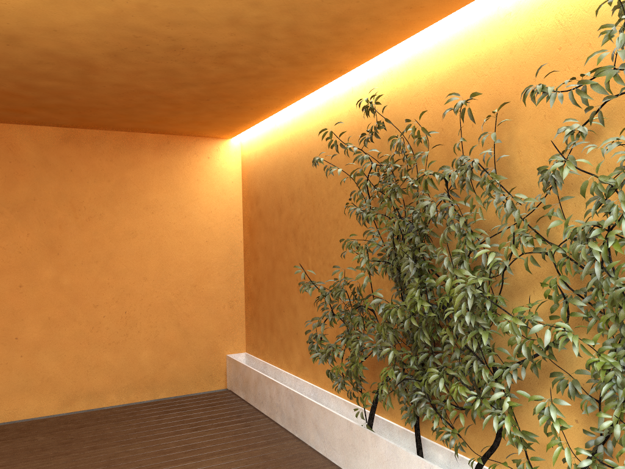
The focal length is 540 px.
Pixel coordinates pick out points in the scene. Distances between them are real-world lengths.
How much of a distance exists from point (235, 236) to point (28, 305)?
233 cm

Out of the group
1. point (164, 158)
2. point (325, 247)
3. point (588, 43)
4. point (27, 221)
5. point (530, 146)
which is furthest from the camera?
point (164, 158)

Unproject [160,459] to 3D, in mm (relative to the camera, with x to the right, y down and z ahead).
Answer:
(-1211, 1797, 4323)

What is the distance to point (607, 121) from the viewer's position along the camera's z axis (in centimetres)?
241

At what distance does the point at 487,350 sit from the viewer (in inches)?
108

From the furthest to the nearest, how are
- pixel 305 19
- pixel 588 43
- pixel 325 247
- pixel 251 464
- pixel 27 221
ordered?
pixel 27 221, pixel 325 247, pixel 251 464, pixel 305 19, pixel 588 43

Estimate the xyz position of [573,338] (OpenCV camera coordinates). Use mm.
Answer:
(1077, 430, 2235)

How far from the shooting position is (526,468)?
2604 millimetres

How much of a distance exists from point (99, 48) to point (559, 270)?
3.06 meters

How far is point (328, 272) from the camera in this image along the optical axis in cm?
472

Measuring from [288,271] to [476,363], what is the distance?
3024 millimetres

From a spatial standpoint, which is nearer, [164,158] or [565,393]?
[565,393]

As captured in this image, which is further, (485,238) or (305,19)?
(305,19)

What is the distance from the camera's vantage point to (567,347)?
2611mm

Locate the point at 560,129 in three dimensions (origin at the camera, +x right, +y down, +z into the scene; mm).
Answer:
(1133, -481, 2472)

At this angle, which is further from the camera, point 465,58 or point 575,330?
point 465,58

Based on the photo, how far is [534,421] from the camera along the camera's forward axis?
279cm

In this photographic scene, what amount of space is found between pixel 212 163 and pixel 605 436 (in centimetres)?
508

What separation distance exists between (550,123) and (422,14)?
997 mm

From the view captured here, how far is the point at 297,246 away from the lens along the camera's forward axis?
5263 millimetres

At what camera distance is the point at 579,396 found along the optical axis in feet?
7.96

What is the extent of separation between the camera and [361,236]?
4241 mm

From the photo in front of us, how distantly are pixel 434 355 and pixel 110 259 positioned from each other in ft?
13.1
